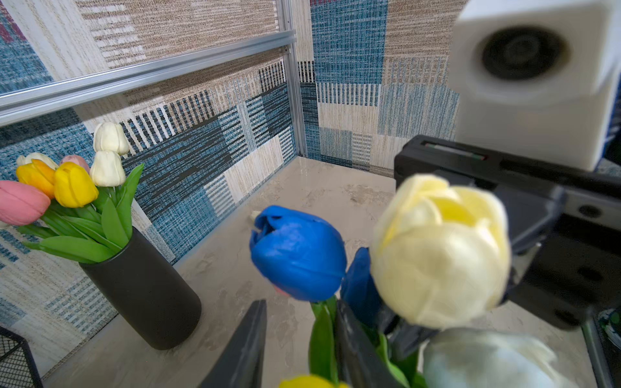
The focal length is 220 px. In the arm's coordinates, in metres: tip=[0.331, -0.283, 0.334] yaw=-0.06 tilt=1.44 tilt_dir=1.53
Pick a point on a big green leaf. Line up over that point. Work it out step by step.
Big green leaf: pixel (322, 360)
Going straight down, the gripper lands at: (296, 313)
Offset right in the picture ~ 0.009 m
Offset up in the picture ~ -0.012 m
Picture right, in the arm's axes = (cos(yaw), sin(yaw)) = (cos(-0.06), sin(-0.06)) = (0.998, -0.060)
Picture up, in the arm's axes = (-sin(yaw), cos(yaw)) = (0.060, 0.998)
Move = offset right * picture right + offset up * picture up = 0.009 * (0.998, -0.060) + (-0.012) * (0.060, 0.998) = (0.008, -0.013) m
Goal = tip + move = (0.331, -0.283) + (0.008, -0.013) = (0.339, -0.296) m
Length of the move = sqrt(0.008**2 + (-0.013)**2) = 0.015 m
Lined up already (within 0.02 m)? 0.015 < 0.02, so yes
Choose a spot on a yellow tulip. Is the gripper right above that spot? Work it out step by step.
Yellow tulip: pixel (76, 191)
Going straight down, the gripper lands at: (296, 313)
Offset right in the picture ~ -0.240 m
Offset up in the picture ~ 0.143 m
Picture right, in the arm's axes = (cos(yaw), sin(yaw)) = (cos(-0.06), sin(-0.06)) = (0.998, -0.060)
Picture up, in the arm's axes = (-sin(yaw), cos(yaw)) = (0.060, 0.998)
Move = offset right * picture right + offset up * picture up = -0.240 * (0.998, -0.060) + 0.143 * (0.060, 0.998) = (-0.231, 0.157) m
Goal = tip + move = (0.331, -0.283) + (-0.231, 0.157) = (0.100, -0.126) m
Length of the move = sqrt((-0.231)**2 + 0.157**2) = 0.279 m
Lined up (within 0.02 m)? 0.279 >= 0.02, so no
